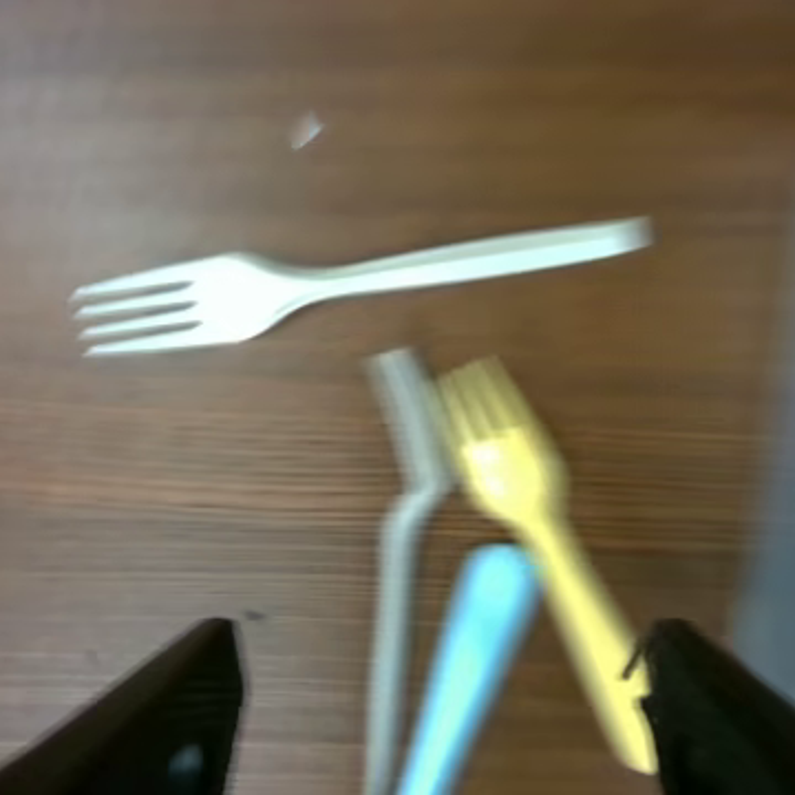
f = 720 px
[request] To find the white fork at x=213, y=301 in a copy of this photo flipped top-to-bottom, should you look on the left or right?
A) left B) right
[reply] A
[request] Which direction, left or right as seen in the image, should the white fork at x=213, y=301 be nudged to get it farther from the yellow utensil at x=497, y=440?
A) left B) right
[reply] A
